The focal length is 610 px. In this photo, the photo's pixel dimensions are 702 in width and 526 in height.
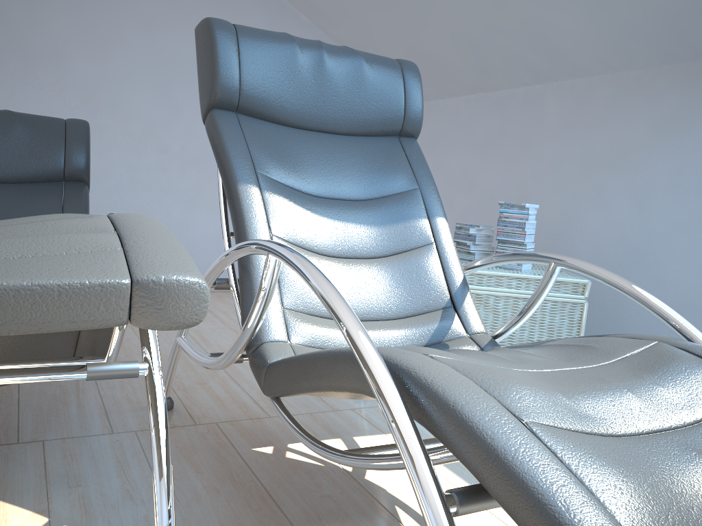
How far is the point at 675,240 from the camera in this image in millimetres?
2791

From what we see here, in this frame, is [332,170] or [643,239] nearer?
[332,170]

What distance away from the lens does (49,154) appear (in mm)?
2045

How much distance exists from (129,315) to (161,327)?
0.05 metres

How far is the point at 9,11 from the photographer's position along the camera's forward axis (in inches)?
137

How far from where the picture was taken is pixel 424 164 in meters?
1.97

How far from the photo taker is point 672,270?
2800mm

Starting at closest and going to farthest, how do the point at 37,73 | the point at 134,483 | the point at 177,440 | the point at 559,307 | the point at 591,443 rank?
the point at 591,443, the point at 134,483, the point at 177,440, the point at 559,307, the point at 37,73

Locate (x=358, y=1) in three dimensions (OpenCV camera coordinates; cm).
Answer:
(4, -162, 375)

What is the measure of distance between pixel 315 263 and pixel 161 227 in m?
0.83

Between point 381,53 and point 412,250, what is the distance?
2819mm

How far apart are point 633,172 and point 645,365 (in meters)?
2.22

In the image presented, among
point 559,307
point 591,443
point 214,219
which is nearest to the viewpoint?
point 591,443

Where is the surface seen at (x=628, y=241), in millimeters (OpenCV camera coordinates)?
(1373, -107, 3009)

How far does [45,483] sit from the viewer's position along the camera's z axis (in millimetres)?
1500

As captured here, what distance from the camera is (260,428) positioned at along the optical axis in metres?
1.96

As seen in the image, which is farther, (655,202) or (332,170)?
(655,202)

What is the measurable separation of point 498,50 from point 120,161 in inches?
94.7

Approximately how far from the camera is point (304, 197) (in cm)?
170

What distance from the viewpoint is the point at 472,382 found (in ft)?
2.68

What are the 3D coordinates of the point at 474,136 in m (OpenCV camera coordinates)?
(0.82, -0.84, 4.06)

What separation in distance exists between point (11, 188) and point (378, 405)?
4.77 feet

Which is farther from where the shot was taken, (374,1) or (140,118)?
(140,118)
